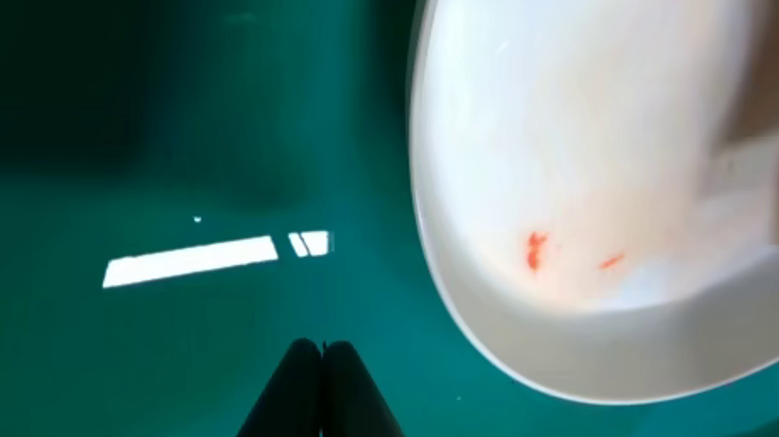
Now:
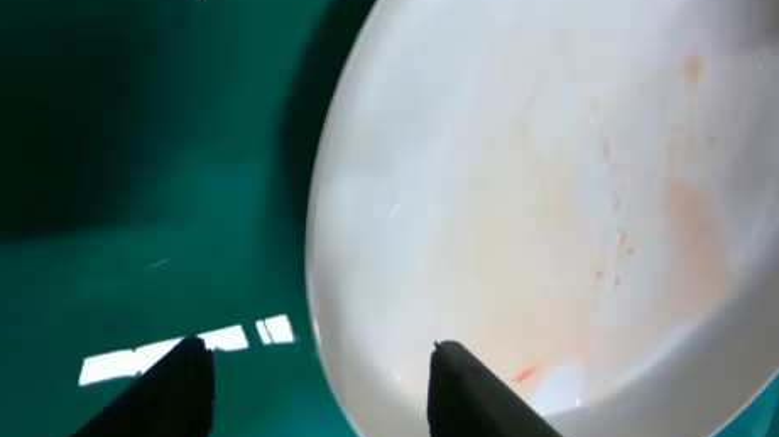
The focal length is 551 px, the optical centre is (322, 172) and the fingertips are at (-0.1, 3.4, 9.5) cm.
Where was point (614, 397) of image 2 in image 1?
[697, 297]
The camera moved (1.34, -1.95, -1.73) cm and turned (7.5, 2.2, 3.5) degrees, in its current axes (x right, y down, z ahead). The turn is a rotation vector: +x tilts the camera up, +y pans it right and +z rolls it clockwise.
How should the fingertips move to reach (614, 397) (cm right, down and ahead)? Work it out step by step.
Same point in image 1: (697, 297)
Lens distortion: small
Without the rotation = (697, 297) rotated by (-7.5, -2.2, -3.5) degrees = (689, 348)
Parallax in x = 689 - 614 = 75 px
Pixels from centre = 689 - 322 = 367 px
Depth = (focal length * move right - pixels from centre * move ahead) / parallax = (551 * 1.34 - 367 * (-1.73)) / 75 = (738.34 - (-634.91)) / 75 = 1373.25 / 75 = 18.3 cm
Right of the camera ≈ 9.8 cm
Down from the camera ≈ 7.6 cm
Offset = (right, down, depth) - fingertips = (9.8, 7.6, 18.3) - (-0.1, 3.4, 9.5) = (9.9, 4.2, 8.8) cm
Between the fingers? no
